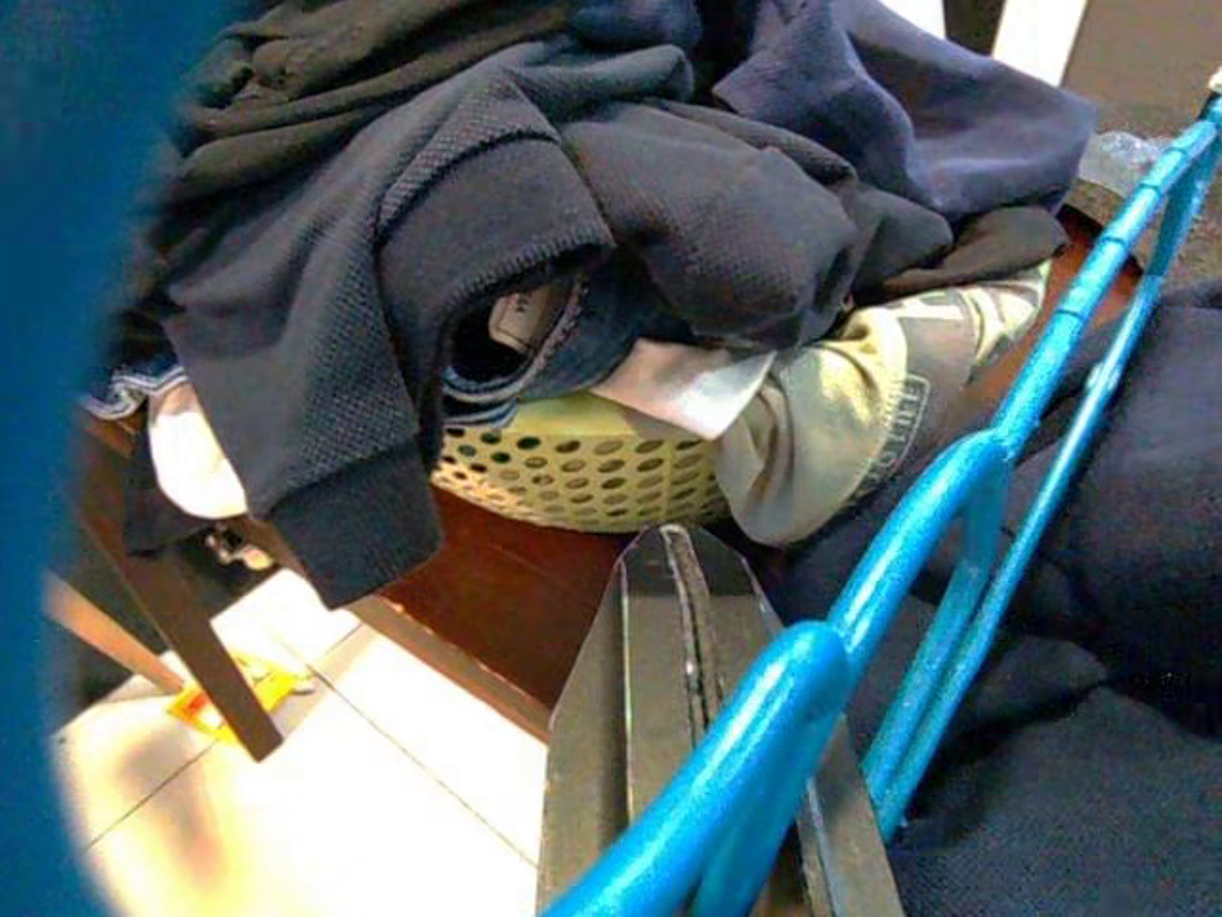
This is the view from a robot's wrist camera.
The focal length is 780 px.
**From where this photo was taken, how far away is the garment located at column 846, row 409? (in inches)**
7.3

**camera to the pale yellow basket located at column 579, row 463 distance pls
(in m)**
0.227

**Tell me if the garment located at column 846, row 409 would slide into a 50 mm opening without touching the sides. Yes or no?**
Yes.

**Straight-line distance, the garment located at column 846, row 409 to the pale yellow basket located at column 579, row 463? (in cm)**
7.9

